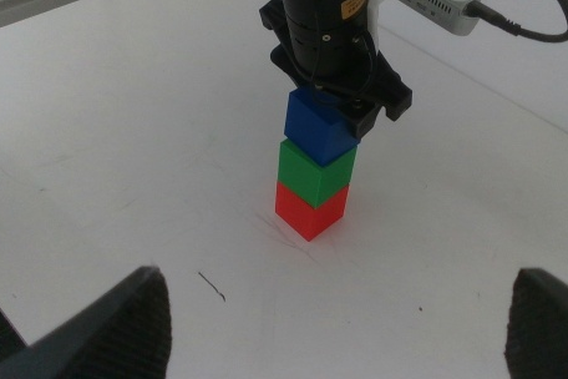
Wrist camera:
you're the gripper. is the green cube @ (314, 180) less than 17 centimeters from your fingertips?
No
